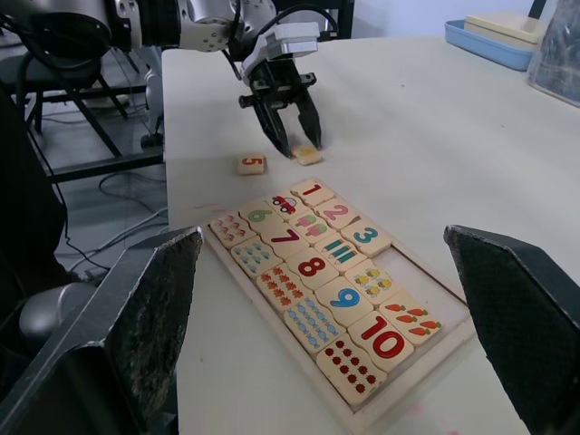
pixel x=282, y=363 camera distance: 21.2cm
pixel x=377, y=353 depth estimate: 21.2cm
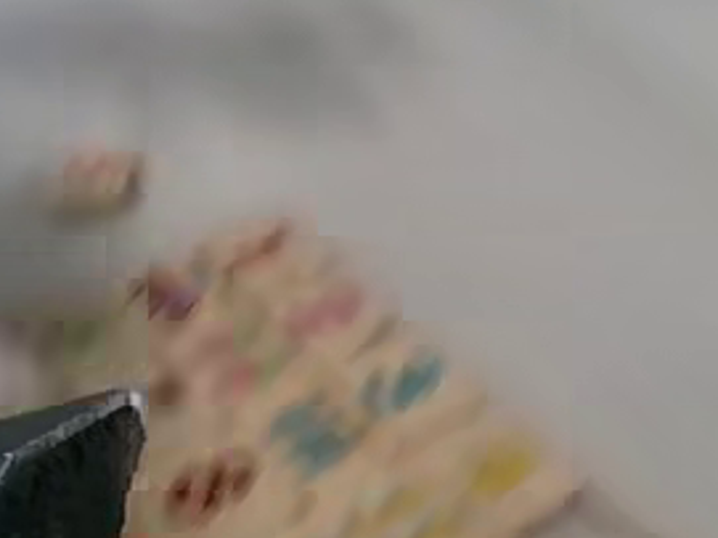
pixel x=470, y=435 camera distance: 25.0cm
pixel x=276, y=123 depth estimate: 39.5cm
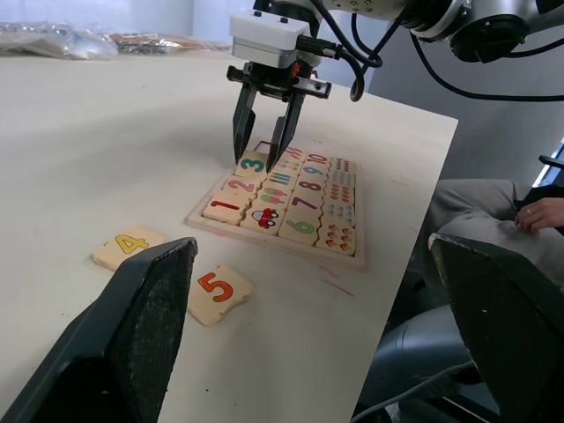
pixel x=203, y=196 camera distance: 27.2cm
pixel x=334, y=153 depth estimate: 42.7cm
